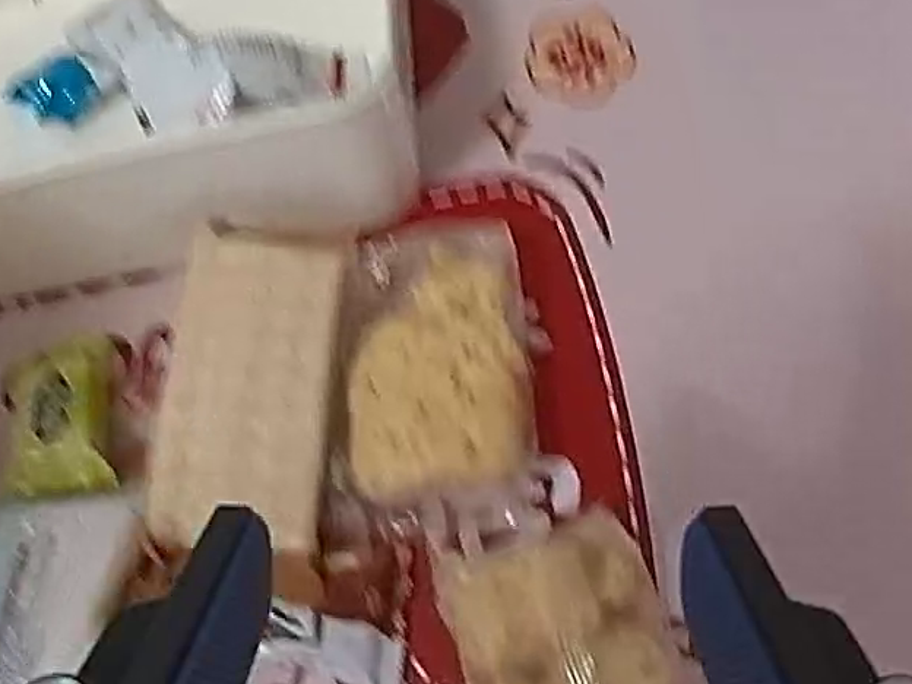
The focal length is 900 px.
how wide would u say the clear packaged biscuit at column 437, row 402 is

6.2 centimeters

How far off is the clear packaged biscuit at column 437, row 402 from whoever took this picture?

29.0 centimeters

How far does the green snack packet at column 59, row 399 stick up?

2.8 centimeters

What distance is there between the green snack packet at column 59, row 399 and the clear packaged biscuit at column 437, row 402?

15.7 centimeters

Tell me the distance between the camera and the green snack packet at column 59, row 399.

32.6 centimeters

